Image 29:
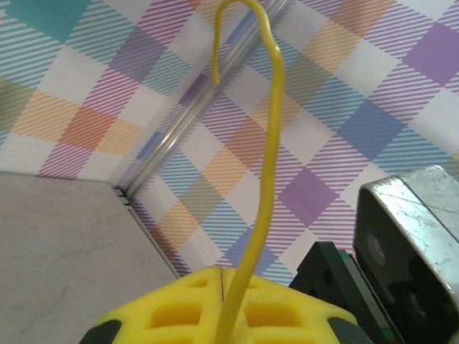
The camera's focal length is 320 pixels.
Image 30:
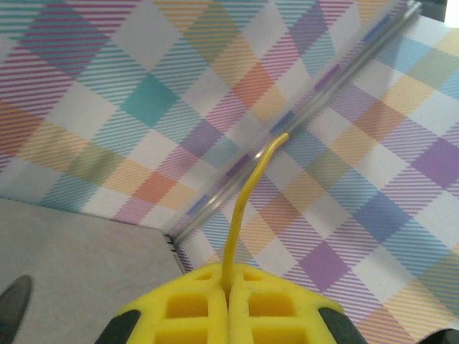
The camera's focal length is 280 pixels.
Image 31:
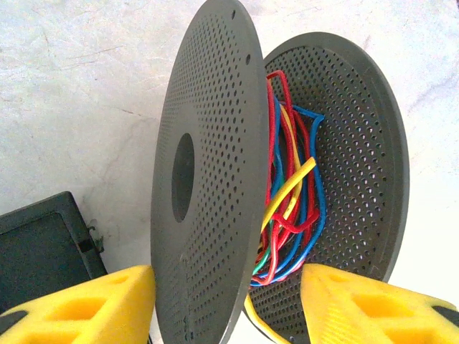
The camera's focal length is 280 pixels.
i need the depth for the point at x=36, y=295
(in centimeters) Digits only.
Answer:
16.2
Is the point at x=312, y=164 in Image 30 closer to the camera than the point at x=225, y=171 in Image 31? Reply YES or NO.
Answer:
NO
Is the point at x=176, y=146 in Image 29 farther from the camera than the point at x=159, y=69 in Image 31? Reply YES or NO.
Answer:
YES
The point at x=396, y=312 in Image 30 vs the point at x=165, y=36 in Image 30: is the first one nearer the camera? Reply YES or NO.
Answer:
NO
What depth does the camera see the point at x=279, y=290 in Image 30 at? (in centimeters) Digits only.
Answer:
7.1
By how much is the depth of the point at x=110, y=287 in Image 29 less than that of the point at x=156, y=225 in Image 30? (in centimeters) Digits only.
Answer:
30.6
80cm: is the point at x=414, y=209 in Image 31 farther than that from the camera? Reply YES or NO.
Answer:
NO
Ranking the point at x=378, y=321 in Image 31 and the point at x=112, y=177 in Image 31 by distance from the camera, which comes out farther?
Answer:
point at x=112, y=177 in Image 31
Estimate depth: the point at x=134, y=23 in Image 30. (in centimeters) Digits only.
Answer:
44.7
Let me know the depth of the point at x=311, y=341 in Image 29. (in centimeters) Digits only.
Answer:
5.8
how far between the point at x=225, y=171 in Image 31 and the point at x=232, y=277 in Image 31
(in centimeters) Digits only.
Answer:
3.7
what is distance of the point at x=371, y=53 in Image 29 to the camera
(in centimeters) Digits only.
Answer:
62.7
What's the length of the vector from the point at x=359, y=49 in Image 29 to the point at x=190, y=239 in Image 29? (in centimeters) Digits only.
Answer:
54.7
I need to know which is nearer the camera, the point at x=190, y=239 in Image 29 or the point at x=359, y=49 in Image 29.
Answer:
point at x=359, y=49 in Image 29
